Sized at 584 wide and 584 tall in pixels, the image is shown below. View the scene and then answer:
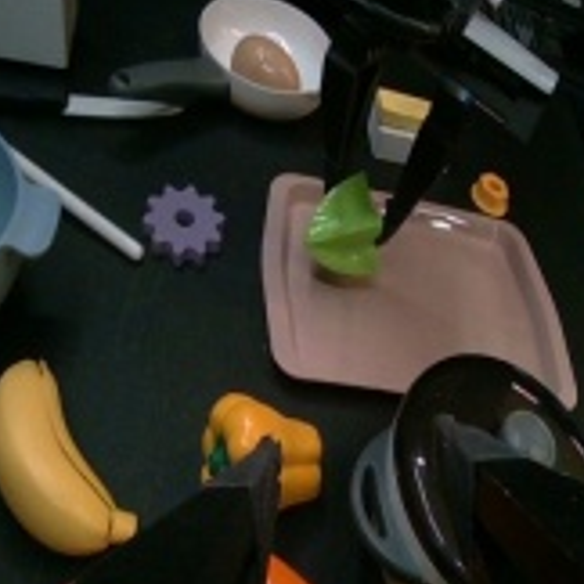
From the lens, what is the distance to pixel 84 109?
41.6 centimetres

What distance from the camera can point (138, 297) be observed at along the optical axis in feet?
1.134

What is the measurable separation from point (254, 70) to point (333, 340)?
0.181m

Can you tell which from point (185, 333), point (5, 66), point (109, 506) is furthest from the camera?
point (5, 66)

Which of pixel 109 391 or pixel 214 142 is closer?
pixel 109 391

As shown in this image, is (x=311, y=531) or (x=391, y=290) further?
(x=391, y=290)

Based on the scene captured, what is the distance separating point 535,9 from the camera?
0.628 m

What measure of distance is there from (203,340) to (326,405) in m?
0.077

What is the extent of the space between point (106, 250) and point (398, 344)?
0.612 ft

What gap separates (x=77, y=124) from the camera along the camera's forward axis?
416 millimetres

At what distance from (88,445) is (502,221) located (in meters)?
0.326

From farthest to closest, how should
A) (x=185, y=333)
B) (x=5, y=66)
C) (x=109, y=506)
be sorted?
(x=5, y=66), (x=185, y=333), (x=109, y=506)

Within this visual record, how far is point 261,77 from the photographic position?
442 millimetres

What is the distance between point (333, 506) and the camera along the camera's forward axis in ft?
0.975

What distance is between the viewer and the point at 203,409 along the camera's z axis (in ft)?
1.028

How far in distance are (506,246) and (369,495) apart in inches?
9.32

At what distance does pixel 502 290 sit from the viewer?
0.410 meters

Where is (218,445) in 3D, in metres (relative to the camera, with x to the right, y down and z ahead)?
(-0.035, 0.055, 0.271)

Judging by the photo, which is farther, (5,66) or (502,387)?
(5,66)

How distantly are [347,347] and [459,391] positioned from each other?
9.7 cm

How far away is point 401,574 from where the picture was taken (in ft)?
0.805

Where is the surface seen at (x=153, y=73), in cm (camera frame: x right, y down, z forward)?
(-9.3, -11.0, 40.5)

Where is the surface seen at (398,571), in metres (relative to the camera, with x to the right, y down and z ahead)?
(0.048, 0.095, 0.246)
